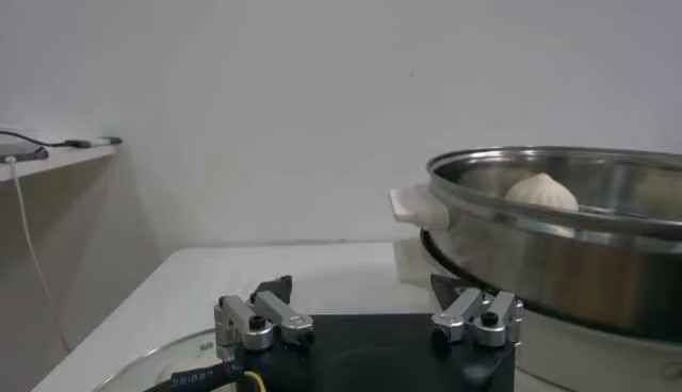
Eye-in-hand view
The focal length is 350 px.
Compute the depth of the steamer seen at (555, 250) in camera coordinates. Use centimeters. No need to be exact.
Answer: It's roughly 21 centimeters from the lens.
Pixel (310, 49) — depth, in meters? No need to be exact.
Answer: Approximately 0.61 meters.
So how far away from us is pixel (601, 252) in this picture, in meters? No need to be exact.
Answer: It's 0.20 meters away.
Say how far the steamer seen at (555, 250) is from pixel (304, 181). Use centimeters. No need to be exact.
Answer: 51 centimeters
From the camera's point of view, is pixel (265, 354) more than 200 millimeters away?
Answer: Nope
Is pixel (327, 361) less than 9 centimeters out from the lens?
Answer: Nope
